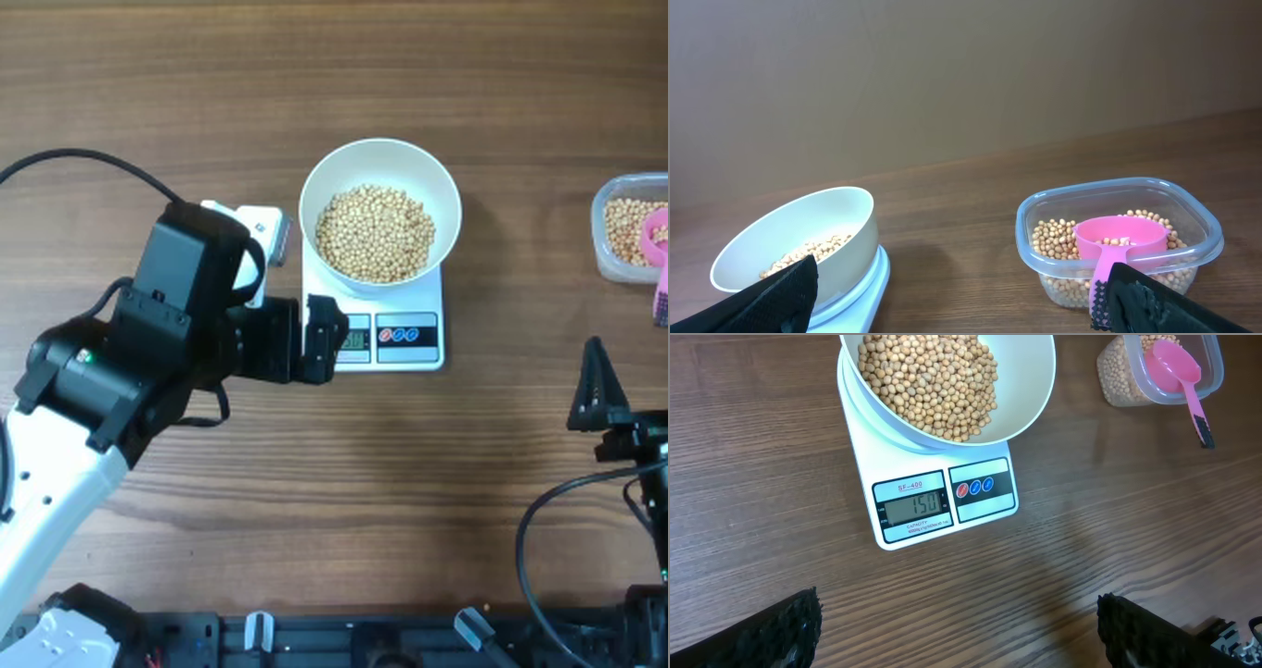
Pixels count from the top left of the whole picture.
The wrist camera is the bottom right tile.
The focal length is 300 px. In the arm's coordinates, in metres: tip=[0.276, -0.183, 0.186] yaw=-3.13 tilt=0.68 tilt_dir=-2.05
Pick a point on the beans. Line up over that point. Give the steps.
Beans: pixel (929, 381)
Going straight down, the gripper lands at: (888, 564)
Gap right in the image ≈ 0.018 m
Gap up in the image ≈ 0.151 m
Image right, in the arm's axes = (cos(yaw), sin(yaw)) = (cos(-3.13), sin(-3.13)) = (-1.000, -0.012)
Image up, in the arm's axes = (-sin(yaw), cos(yaw)) = (0.012, -1.000)
Move = gap right * image right + gap up * image up = 0.018 * (-1.000, -0.012) + 0.151 * (0.012, -1.000) = (-0.016, -0.151) m
Goal = tip + move = (0.276, -0.183) + (-0.016, -0.151) = (0.260, -0.334) m
Length of the move = sqrt((-0.016)^2 + (-0.151)^2) = 0.152 m
Lined up before moving (within 0.02 m)? 0.152 >= 0.02, so no
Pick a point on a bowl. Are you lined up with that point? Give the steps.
Bowl: pixel (1036, 391)
Going straight down, the gripper lands at: (888, 564)
Gap right in the image ≈ 0.105 m
Gap up in the image ≈ 0.148 m
Image right, in the arm's axes = (cos(yaw), sin(yaw)) = (cos(-3.13), sin(-3.13)) = (-1.000, -0.012)
Image up, in the arm's axes = (-sin(yaw), cos(yaw)) = (0.012, -1.000)
Move = gap right * image right + gap up * image up = 0.105 * (-1.000, -0.012) + 0.148 * (0.012, -1.000) = (-0.103, -0.149) m
Goal = tip + move = (0.276, -0.183) + (-0.103, -0.149) = (0.173, -0.332) m
Length of the move = sqrt((-0.103)^2 + (-0.149)^2) = 0.181 m
Lined up (within 0.02 m)? 0.181 >= 0.02, so no
